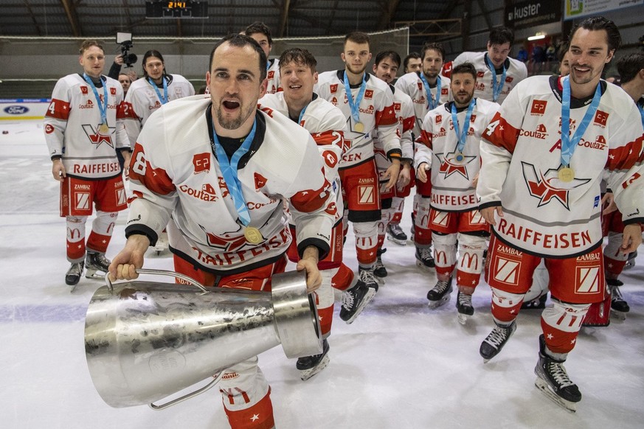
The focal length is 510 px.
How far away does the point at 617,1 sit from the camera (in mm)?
11359

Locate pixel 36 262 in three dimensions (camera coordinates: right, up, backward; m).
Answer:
(-2.48, -0.41, -4.44)

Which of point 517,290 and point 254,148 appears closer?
point 254,148

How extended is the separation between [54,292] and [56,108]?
138 centimetres

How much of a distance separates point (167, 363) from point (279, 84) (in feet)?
9.67

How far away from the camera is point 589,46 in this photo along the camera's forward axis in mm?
2160

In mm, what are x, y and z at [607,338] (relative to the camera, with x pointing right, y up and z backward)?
(1740, -758, -3119)

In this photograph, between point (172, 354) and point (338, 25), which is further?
point (338, 25)

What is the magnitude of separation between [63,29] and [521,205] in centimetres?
2245

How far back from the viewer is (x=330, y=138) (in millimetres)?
2658

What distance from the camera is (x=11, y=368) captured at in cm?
268

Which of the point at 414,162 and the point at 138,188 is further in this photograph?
the point at 414,162

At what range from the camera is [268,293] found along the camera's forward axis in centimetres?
156

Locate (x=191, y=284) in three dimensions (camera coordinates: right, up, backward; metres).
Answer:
(-0.46, -0.25, -1.82)

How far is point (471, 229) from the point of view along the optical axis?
3.35m

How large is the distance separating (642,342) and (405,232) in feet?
9.14

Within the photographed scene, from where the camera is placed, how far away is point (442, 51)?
4.96 meters

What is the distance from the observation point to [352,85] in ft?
11.9

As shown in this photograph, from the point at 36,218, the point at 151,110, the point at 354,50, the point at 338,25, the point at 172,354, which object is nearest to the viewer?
the point at 172,354

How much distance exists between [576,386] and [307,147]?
1.71 metres

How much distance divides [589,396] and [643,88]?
1957 mm

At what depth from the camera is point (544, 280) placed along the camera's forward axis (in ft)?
11.7

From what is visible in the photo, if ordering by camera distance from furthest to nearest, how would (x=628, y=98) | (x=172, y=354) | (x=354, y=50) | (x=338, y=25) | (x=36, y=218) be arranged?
(x=338, y=25) → (x=36, y=218) → (x=354, y=50) → (x=628, y=98) → (x=172, y=354)
